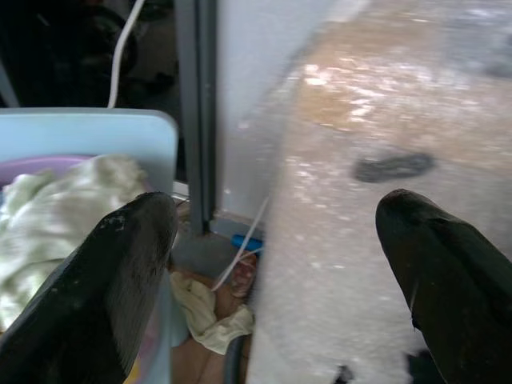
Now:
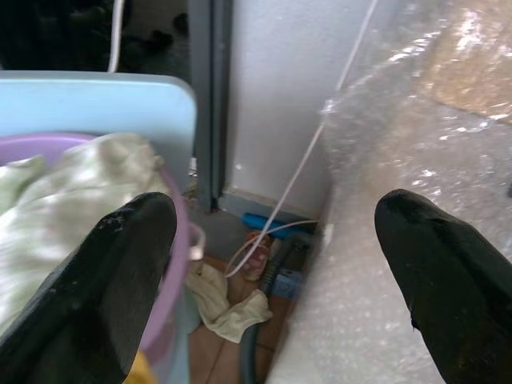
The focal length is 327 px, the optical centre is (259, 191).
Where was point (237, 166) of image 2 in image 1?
[225, 191]
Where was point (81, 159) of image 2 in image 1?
[80, 171]
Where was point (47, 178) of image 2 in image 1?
[55, 183]
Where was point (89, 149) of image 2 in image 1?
[87, 164]
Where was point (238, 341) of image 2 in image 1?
[223, 352]
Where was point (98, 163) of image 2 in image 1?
[94, 173]
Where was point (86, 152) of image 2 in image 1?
[84, 166]
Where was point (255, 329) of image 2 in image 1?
[240, 341]
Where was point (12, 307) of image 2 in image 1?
[29, 258]
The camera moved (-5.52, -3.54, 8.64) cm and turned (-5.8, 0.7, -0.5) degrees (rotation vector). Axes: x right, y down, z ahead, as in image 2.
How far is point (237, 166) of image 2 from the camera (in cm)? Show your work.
Match in image 1: (225, 191)
Lens distortion: small
Corrected for the turn = (225, 191) rotated by (5.8, -0.7, 0.5) degrees = (221, 157)
Shift in x = 221 - 237 = -16 px
Pixels from centre = 221 - 259 = -38 px
Depth = (focal length × move right - pixels from centre × move ahead) / shift = (327 × (-5.52) - (-38) × 8.64) / (-16) = (-1805.04 - (-328.32)) / (-16) = -1476.72 / (-16) = 92.3 cm
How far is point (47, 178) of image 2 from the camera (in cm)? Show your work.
Match in image 1: (55, 183)
Lens distortion: small
Corrected for the turn = (55, 183) rotated by (5.8, -0.7, 0.5) degrees = (48, 148)
Shift in y = 148 - 178 = -30 px
Pixels from centre = 148 - 191 = -43 px
Depth = (focal length × move down - pixels from centre × move ahead) / shift = (327 × (-3.54) - (-43) × 8.64) / (-30) = (-1157.58 - (-371.52)) / (-30) = -786.06 / (-30) = 26.2 cm
